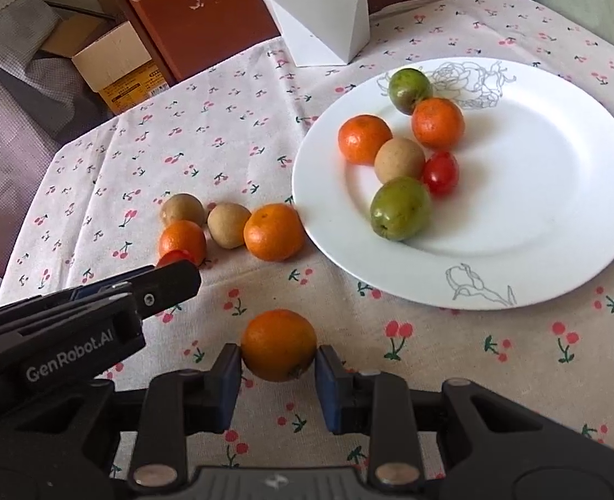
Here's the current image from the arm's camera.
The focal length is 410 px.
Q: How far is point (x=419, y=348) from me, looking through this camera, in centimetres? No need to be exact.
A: 17
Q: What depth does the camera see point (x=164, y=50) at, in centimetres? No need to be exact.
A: 39
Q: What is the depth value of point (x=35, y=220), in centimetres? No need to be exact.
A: 34
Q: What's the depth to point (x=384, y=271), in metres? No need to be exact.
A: 0.18
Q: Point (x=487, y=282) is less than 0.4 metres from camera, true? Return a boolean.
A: true
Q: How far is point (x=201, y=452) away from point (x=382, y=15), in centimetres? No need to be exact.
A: 42
